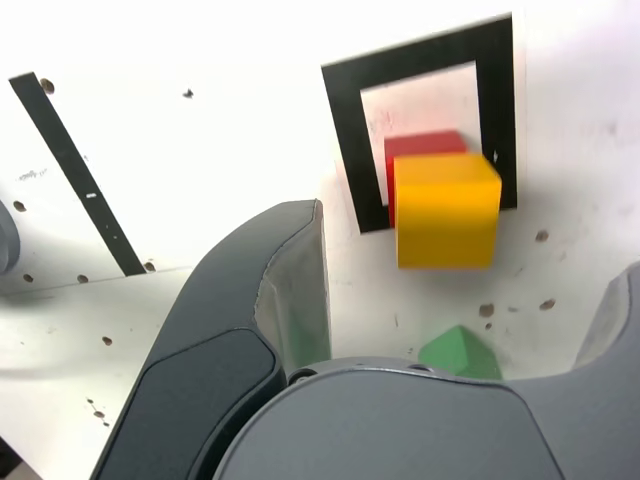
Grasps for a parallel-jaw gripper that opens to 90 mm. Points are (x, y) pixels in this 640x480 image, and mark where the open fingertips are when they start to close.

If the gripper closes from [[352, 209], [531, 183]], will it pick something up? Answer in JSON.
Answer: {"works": true}

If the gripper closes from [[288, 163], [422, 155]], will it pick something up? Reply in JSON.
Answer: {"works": false, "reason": "finger_hits_object"}

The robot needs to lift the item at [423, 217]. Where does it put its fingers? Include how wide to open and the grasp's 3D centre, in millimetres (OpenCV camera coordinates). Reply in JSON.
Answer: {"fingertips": [[371, 202], [506, 197]], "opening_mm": 63, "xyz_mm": [58, -19, 187]}

